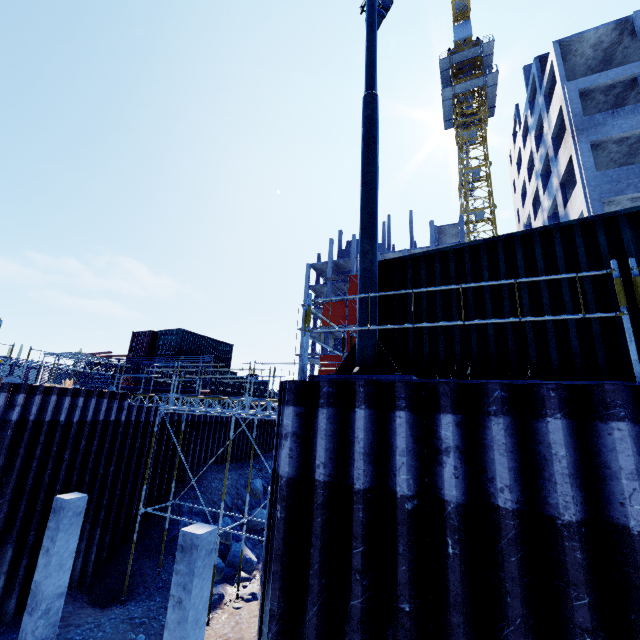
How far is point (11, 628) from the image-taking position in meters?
10.4

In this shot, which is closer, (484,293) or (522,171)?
(484,293)

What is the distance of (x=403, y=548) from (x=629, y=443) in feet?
7.79

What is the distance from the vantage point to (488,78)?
34094mm

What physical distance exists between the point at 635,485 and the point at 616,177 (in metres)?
22.2

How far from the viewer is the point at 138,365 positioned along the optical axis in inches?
906

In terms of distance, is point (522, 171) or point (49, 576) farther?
point (522, 171)

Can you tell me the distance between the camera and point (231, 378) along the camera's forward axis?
1067 inches

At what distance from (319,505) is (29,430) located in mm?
12978

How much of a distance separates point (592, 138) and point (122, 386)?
32317 mm

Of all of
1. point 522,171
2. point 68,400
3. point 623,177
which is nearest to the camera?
point 68,400

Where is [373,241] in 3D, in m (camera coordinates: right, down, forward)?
(0.91, -1.33, 5.44)

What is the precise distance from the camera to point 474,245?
18.3 feet

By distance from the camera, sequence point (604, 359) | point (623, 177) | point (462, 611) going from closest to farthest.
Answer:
point (462, 611), point (604, 359), point (623, 177)

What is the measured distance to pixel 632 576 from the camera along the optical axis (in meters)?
2.71

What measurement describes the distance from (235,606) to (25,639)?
5737 mm

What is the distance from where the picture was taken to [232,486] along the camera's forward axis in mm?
19172

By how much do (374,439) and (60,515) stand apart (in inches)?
411

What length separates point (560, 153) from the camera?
21.5m

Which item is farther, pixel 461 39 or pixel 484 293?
pixel 461 39

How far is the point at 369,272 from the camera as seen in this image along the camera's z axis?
5266 millimetres

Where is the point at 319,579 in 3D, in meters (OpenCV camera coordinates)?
(-0.01, 2.95, 3.64)

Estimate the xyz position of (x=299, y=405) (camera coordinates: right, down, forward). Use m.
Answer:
(-0.28, 1.17, 4.39)
